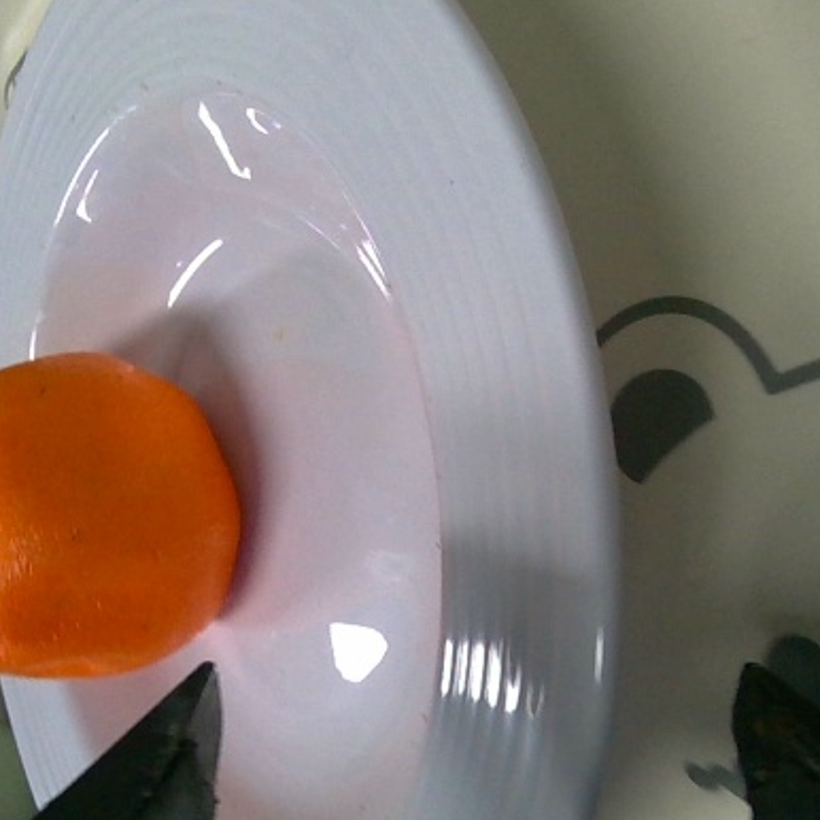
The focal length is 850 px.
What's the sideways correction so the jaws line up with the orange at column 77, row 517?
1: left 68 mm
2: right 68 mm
1
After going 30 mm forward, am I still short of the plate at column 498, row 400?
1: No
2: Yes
1
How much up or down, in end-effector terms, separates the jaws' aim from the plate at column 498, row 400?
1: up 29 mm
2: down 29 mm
1
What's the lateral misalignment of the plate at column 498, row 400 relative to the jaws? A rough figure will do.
Right 5 mm.
